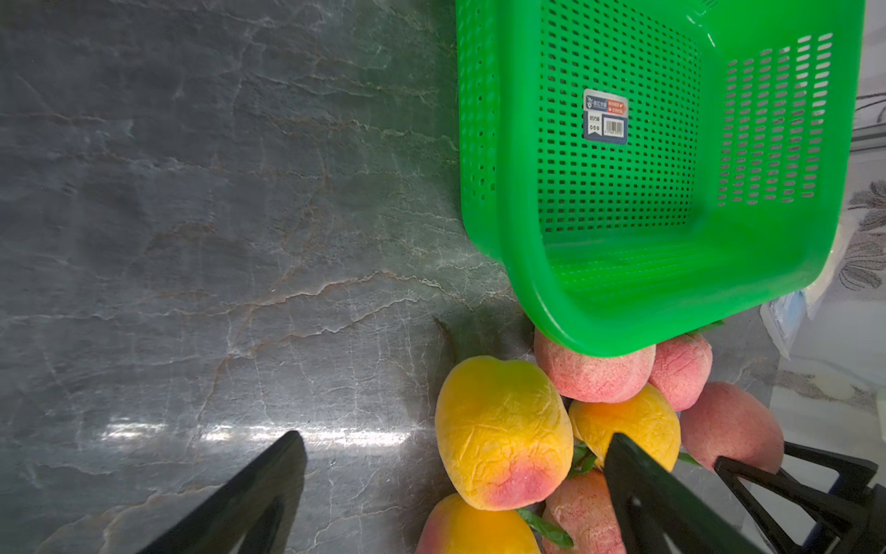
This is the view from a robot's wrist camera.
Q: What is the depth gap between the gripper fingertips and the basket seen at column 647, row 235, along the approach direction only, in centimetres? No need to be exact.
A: Around 22cm
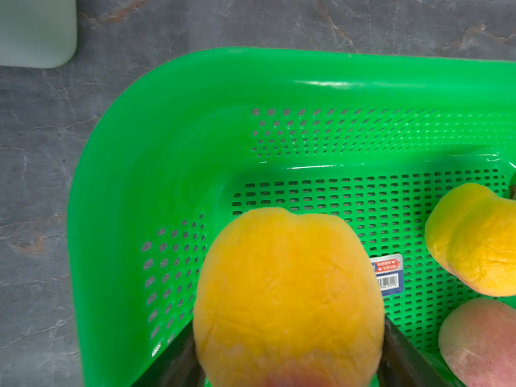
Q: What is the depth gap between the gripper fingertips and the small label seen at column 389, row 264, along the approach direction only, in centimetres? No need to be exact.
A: Around 10cm
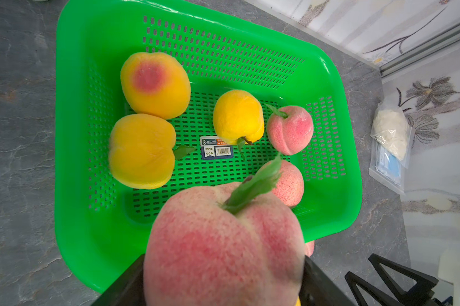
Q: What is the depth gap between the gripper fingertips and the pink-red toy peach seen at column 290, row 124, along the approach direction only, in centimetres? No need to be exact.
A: Around 22cm
